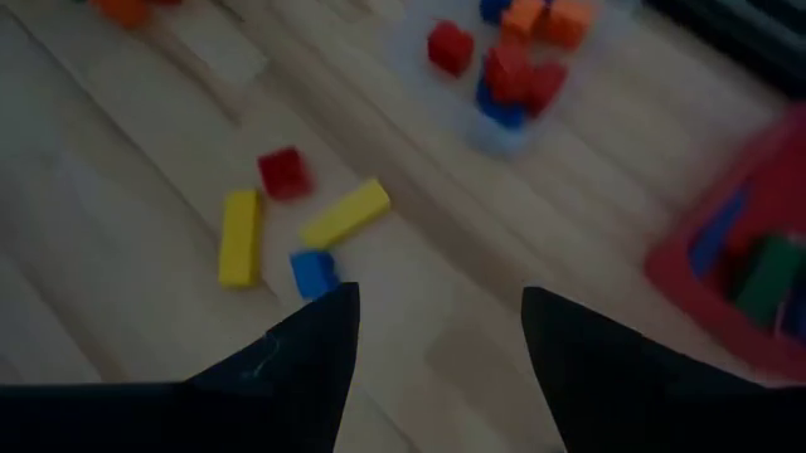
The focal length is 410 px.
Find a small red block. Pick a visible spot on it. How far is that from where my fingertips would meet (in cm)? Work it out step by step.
Where the fingertips would meet: at (447, 297), depth ≈ 10.9 cm
Small red block: at (549, 74), depth ≈ 29.8 cm
Forward = object depth - fingertip depth = 29.8 - 10.9 = 18.9 cm
Right of the fingertips ≈ 9.3 cm
Down from the fingertips ≈ -13.1 cm
Total distance = sqrt(forward^2 + right^2 + down^2) = sqrt(18.9^2 + 9.3^2 + (-13.1)^2) = 24.8 cm
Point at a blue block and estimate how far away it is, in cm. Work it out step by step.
Pixel: (317, 281)
Edge pixels: (295, 279), (333, 268)
Size in pixels = sqrt((333 - 295)^2 + (279 - 268)^2) = 40 px
Real size ≈ 2.8 cm
Distance from the camera = focal length * real size / size in pixels = 410 * 2.8 / 40 = 28.7 cm
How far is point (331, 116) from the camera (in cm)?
34.2
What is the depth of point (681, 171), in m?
0.31
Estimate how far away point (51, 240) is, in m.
0.34
